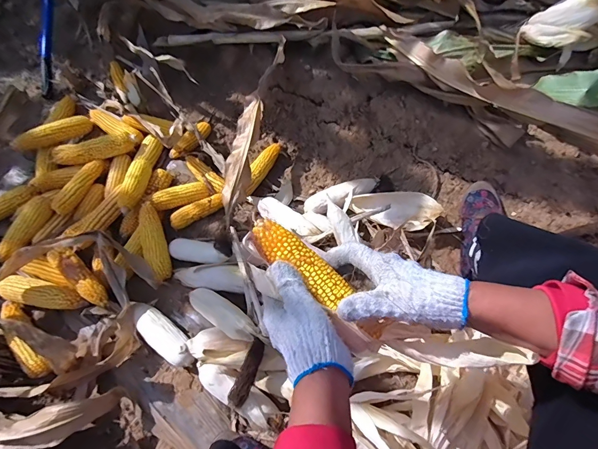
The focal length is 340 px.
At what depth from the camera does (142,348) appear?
0.74m

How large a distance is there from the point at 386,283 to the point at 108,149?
2.715 feet

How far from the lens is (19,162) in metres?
0.95

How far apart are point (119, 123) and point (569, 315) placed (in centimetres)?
104.3

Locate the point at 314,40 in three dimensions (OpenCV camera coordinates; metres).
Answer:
(0.041, -0.497, 0.912)

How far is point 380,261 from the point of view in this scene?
0.36m

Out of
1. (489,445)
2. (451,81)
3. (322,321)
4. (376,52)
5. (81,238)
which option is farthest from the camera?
(376,52)

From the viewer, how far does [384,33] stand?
2.925 feet

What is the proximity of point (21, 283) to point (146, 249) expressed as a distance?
27.8 cm

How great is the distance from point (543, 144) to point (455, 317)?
760 millimetres

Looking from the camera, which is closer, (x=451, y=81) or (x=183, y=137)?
(x=451, y=81)

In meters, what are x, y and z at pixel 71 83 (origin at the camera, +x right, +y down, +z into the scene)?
(-0.697, -0.431, 1.032)

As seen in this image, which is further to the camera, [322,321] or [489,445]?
[489,445]

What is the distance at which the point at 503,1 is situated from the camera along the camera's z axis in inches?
34.22

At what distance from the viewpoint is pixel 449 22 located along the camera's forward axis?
885mm

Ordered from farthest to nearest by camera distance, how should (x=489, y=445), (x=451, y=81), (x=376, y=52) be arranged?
(x=376, y=52) > (x=451, y=81) > (x=489, y=445)

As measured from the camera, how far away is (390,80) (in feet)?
2.96

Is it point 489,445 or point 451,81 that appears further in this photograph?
point 451,81

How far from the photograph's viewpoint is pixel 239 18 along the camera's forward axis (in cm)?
88.9

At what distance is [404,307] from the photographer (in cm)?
33.1

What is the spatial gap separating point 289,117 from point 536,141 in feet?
2.12

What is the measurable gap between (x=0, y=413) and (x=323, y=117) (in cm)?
96.0

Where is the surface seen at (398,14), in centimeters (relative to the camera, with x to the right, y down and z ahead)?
(26.5, -55.9, 89.9)
